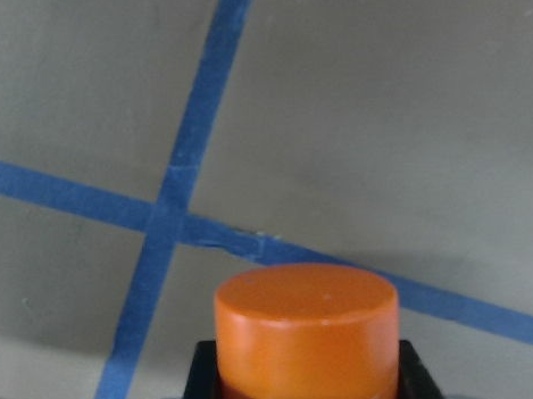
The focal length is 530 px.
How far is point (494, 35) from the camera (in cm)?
17.2
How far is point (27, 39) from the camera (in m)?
0.160
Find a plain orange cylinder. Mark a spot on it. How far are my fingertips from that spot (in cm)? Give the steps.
Where the fingertips would meet: pixel (302, 370), depth ≈ 16.0 cm
Plain orange cylinder: pixel (307, 332), depth ≈ 12.0 cm
Ahead = object depth - fingertip depth = 12.0 - 16.0 = -4.0 cm
Right of the fingertips ≈ -0.2 cm
Down from the fingertips ≈ -2.3 cm
Total distance = sqrt(ahead^2 + right^2 + down^2) = sqrt((-4.0)^2 + (-0.2)^2 + (-2.3)^2) = 4.6 cm
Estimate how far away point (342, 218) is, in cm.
17.7
